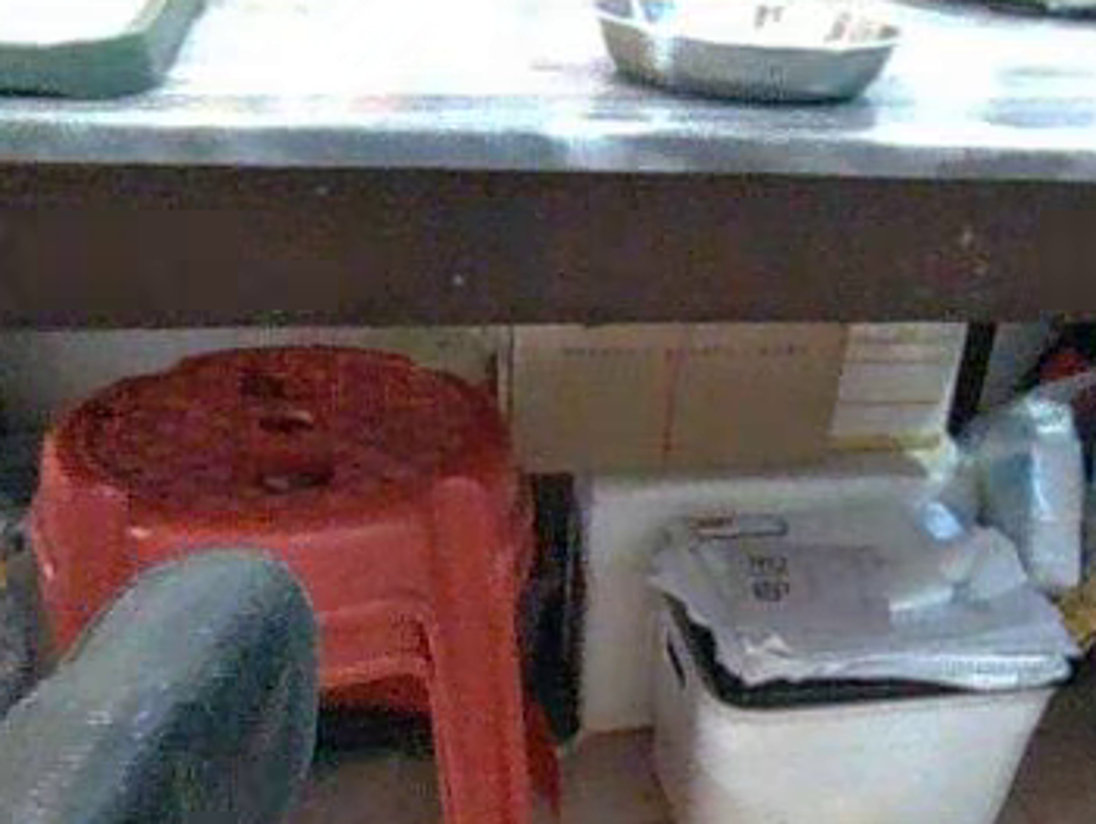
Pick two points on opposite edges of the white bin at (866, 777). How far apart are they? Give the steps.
Physical size ~ 32.3 cm
Edges: (654, 736), (1001, 804)
Size in pixels = sqrt((1001 - 654)**2 + (804 - 736)**2) = 354 px
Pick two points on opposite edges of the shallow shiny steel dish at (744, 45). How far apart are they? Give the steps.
Physical size ~ 13.0 cm
Edges: (606, 36), (887, 56)
Size in pixels = sqrt((887 - 606)**2 + (56 - 36)**2) = 282 px
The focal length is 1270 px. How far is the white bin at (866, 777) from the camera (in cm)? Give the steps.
Depth = focal length * physical size / size in pixels = 1270 * 32.3 / 354 = 115.9 cm
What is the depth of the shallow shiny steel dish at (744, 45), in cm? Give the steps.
Depth = focal length * physical size / size in pixels = 1270 * 13.0 / 282 = 58.5 cm
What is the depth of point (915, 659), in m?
1.033
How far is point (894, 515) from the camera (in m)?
1.186
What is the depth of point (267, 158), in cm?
50.2
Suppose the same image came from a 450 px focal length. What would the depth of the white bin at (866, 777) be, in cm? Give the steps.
Depth = focal length * physical size / size in pixels = 450 * 32.3 / 354 = 41.1 cm
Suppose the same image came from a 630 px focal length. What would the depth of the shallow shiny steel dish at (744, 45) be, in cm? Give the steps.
Depth = focal length * physical size / size in pixels = 630 * 13.0 / 282 = 29.0 cm
